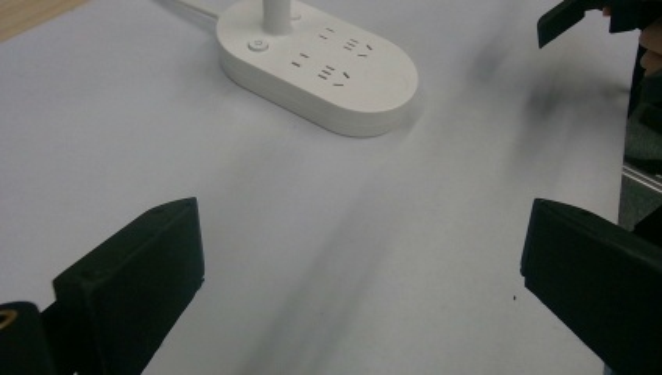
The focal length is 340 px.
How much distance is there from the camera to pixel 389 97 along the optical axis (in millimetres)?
261

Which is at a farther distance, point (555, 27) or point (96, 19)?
point (96, 19)

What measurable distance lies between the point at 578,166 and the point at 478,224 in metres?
0.123

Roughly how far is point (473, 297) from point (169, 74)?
0.961 feet

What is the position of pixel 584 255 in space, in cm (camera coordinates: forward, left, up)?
(7.2, -5.4, -1.4)

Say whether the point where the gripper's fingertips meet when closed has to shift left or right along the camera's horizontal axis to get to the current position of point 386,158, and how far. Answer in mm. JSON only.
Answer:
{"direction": "right", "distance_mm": 34}

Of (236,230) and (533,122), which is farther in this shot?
(533,122)

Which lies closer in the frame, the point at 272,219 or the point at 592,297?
the point at 592,297

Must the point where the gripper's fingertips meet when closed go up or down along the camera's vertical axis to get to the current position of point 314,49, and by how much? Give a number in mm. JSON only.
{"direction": "up", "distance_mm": 122}

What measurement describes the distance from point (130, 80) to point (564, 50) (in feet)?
1.461

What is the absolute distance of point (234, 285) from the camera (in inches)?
8.10

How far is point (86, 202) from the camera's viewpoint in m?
0.220

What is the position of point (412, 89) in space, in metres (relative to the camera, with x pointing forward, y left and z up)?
(0.269, -0.065, 0.078)

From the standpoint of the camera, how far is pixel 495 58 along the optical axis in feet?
1.166

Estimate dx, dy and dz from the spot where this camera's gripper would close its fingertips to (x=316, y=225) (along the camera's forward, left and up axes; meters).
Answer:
(0.119, 0.020, -0.019)

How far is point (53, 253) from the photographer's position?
0.201 m

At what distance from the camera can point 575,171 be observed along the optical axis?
0.949 feet

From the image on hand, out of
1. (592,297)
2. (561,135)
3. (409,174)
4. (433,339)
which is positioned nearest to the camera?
(592,297)

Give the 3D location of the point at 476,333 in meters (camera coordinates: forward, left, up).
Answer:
(0.209, -0.091, -0.090)

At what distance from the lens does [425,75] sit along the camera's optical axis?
327 millimetres

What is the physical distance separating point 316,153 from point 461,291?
0.464ft

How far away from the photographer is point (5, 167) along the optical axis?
0.225m

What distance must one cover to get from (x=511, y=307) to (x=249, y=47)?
0.269 metres

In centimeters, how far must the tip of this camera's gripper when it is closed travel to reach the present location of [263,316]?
12.0

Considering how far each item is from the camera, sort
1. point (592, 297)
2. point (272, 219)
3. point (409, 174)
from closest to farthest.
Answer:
point (592, 297) → point (272, 219) → point (409, 174)

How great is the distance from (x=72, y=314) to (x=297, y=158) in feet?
0.684

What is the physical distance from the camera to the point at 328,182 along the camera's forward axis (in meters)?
0.251
